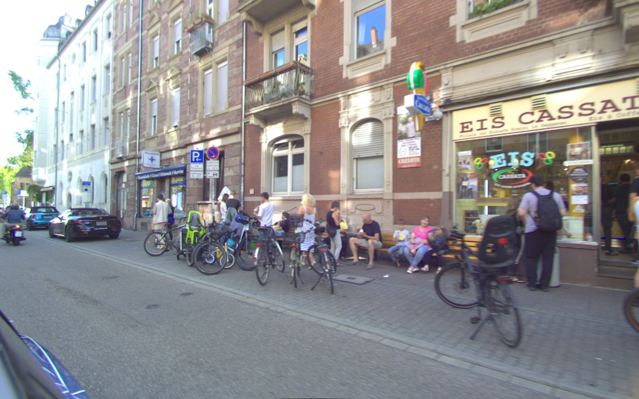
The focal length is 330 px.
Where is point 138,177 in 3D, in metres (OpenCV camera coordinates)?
(-9.74, -1.16, 18.44)

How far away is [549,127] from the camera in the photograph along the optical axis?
6176 mm

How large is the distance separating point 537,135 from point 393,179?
123 inches

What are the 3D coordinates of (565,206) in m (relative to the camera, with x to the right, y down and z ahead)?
(4.02, 0.13, 5.31)

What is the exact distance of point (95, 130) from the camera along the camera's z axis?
2445cm

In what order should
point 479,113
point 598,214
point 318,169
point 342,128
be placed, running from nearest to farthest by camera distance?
point 598,214, point 479,113, point 342,128, point 318,169

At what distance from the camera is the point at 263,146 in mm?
11595

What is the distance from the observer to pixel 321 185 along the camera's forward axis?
9.81 m

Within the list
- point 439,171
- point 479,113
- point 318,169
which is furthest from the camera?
point 318,169

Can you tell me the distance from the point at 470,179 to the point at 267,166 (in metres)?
6.70

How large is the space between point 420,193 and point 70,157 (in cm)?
3195

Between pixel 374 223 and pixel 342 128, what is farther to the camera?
pixel 342 128

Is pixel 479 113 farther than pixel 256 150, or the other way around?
pixel 256 150

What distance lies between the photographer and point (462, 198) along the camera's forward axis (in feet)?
24.6

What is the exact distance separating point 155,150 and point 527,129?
1642 cm

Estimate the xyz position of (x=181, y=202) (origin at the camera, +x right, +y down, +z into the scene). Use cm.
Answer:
(-679, 21, 1697)

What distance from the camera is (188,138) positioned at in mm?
14835

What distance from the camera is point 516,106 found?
6518 millimetres

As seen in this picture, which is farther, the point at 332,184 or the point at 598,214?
the point at 332,184

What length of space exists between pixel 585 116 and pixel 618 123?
28.9 inches

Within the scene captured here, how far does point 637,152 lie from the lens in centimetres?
911

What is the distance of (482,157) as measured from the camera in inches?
276

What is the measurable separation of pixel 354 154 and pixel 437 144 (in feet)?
7.84
